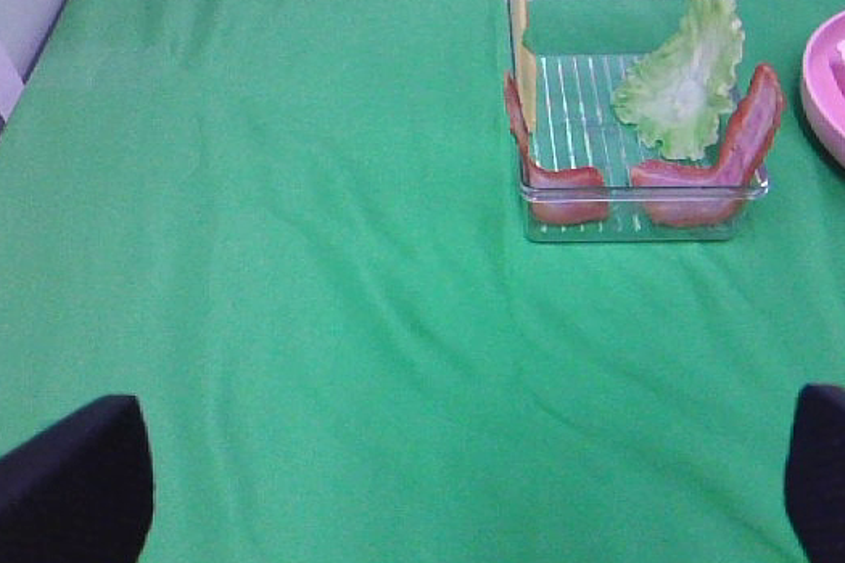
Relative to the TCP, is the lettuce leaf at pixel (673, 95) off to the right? yes
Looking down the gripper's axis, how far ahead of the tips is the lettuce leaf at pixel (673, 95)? about 42.1 centimeters
